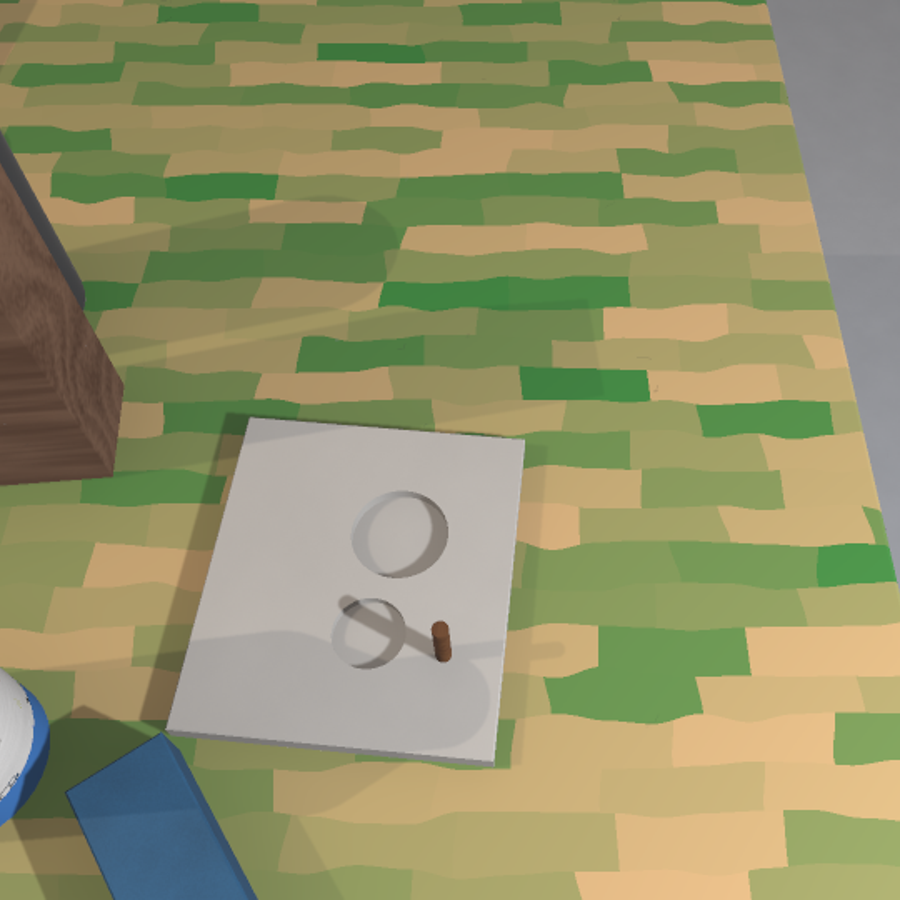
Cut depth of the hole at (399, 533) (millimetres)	5
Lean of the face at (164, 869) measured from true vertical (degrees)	90
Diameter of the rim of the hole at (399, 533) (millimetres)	38
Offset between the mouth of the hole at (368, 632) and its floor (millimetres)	4
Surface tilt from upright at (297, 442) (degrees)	90
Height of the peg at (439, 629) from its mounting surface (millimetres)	25
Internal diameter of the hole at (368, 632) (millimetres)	28
